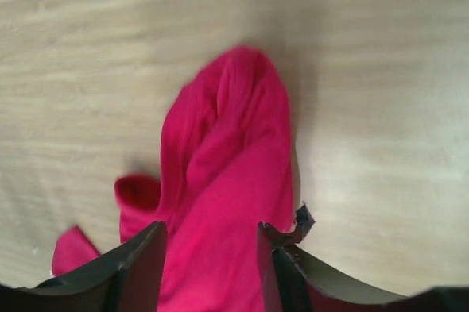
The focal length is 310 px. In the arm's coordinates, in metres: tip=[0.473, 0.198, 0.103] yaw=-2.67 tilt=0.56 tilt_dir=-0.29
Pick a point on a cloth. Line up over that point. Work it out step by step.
Cloth: pixel (226, 182)
Going straight down, the gripper lands at: (249, 179)
Offset right in the image ≈ -0.015 m
Offset up in the image ≈ -0.006 m
Image right, in the arm's axes = (cos(yaw), sin(yaw)) = (cos(-2.67), sin(-2.67)) = (-0.891, -0.454)
Image up, in the arm's axes = (-sin(yaw), cos(yaw)) = (0.454, -0.891)
Move = offset right * image right + offset up * image up = -0.015 * (-0.891, -0.454) + (-0.006) * (0.454, -0.891) = (0.011, 0.012) m
New position = tip + move = (0.473, 0.198) + (0.011, 0.012) = (0.484, 0.210) m
Distance to move = sqrt(0.011^2 + 0.012^2) = 0.016 m
Lined up before moving (within 0.02 m)? 0.016 < 0.02, so yes
